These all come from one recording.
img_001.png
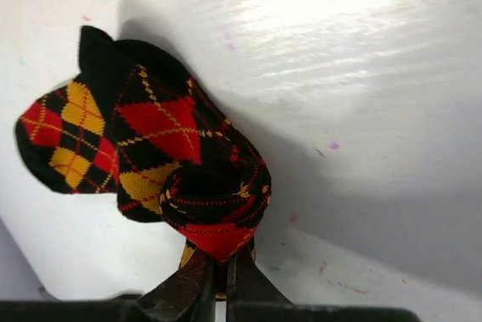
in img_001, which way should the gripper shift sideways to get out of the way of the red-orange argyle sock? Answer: Right
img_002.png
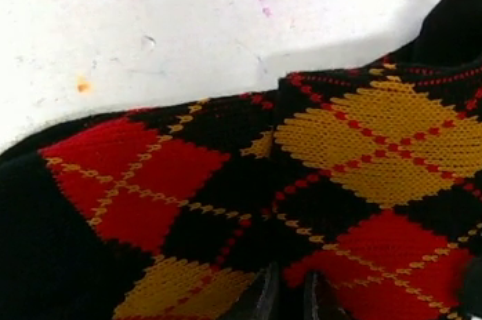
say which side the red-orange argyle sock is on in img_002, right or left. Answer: Right
